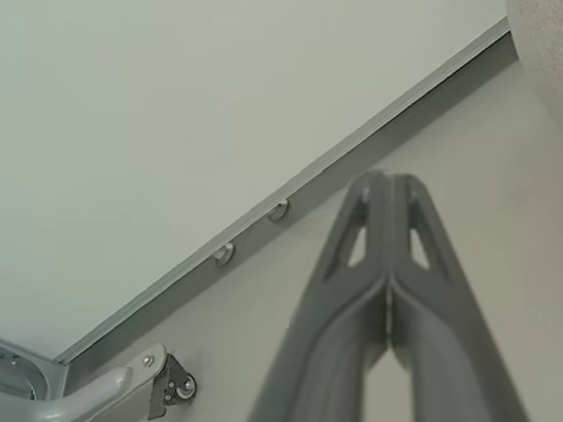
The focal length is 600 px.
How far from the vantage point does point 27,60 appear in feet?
2.10

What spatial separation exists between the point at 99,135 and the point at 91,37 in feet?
0.40

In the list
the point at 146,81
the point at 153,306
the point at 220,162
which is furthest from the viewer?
the point at 153,306

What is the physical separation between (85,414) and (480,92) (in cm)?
64.5

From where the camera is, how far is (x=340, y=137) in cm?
75.1

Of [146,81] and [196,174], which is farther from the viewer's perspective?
[196,174]

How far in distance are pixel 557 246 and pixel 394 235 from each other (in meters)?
0.53

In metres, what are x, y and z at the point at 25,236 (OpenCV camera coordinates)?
(-0.312, 0.029, 0.797)

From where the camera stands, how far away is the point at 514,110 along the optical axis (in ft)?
2.23

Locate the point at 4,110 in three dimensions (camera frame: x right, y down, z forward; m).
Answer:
(-0.294, -0.109, 0.677)

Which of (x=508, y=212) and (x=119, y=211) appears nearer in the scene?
(x=508, y=212)

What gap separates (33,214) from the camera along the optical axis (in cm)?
77.5

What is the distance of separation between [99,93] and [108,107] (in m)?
0.02

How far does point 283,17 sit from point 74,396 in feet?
1.80

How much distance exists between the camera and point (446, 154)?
2.371 feet

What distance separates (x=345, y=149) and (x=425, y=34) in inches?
7.08

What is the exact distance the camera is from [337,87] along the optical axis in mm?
700

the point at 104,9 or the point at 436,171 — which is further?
the point at 436,171

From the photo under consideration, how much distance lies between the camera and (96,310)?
90.2 centimetres

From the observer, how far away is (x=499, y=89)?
0.71 metres

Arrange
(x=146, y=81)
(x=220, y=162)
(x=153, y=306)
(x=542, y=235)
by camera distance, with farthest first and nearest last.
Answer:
(x=153, y=306) > (x=220, y=162) > (x=146, y=81) > (x=542, y=235)

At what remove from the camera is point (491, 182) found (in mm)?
653

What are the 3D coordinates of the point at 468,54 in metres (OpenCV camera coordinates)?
(0.224, -0.187, 0.686)
